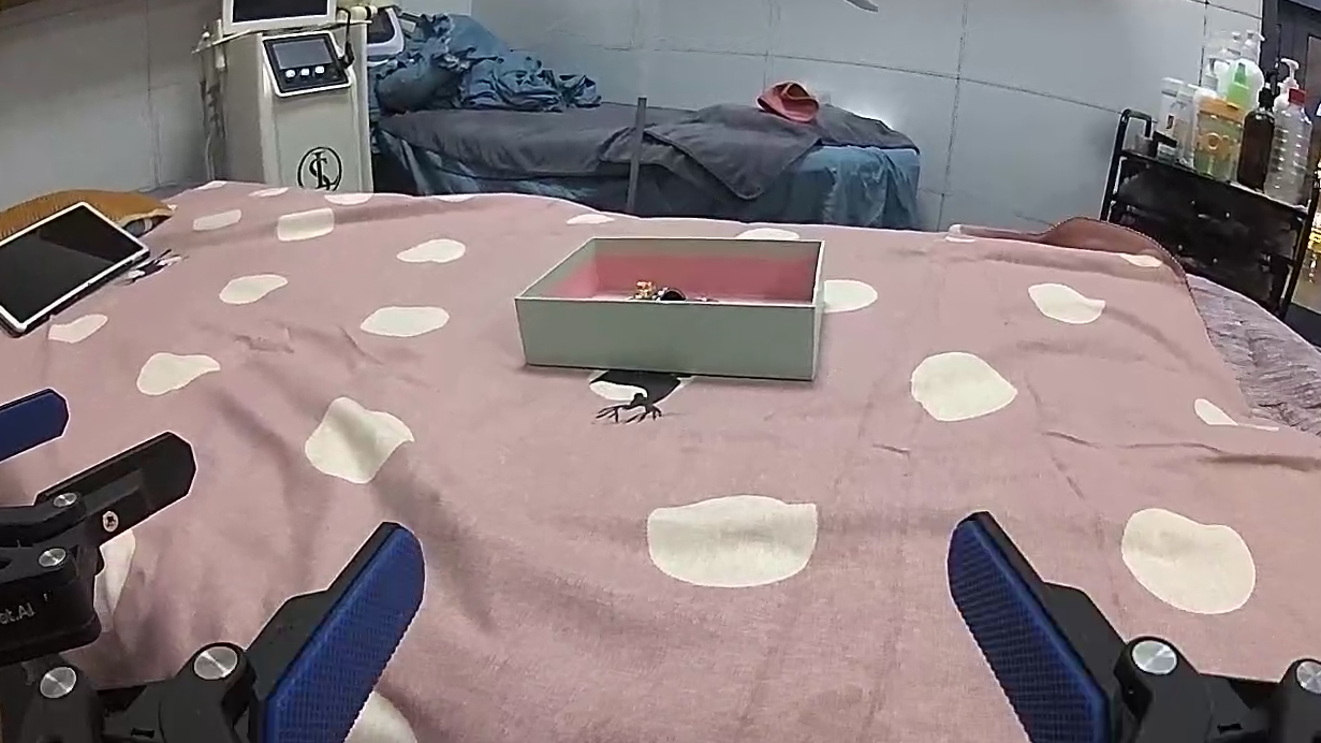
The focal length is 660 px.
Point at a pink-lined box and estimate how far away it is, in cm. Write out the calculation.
Position in the image: (751, 311)
Edge pixels: (516, 300), (821, 311)
Size in pixels = √((821 - 516)² + (311 - 300)²) = 305 px
True size ≈ 19.9 cm
Depth = focal length × true size / size in pixels = 660 × 19.9 / 305 = 43.1 cm
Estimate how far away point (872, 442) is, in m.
0.329
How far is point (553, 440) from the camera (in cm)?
34.9
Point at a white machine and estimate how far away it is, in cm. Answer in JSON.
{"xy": [292, 103], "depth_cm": 134.8}
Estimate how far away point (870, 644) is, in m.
0.202
